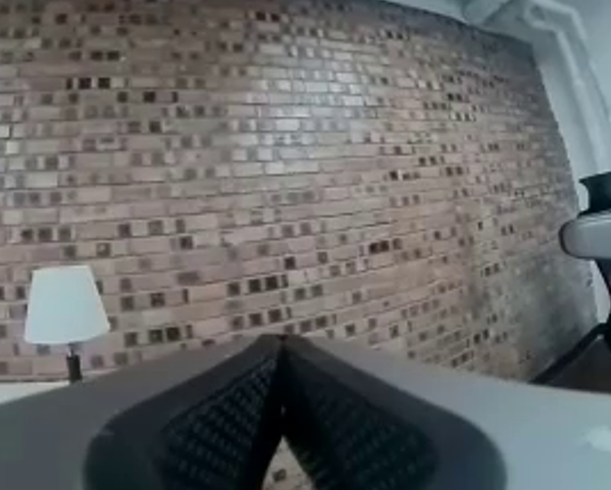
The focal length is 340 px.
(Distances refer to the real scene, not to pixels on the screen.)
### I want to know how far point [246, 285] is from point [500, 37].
~2.63 meters

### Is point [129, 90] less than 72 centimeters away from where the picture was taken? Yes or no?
No

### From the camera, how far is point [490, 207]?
~1.85 meters

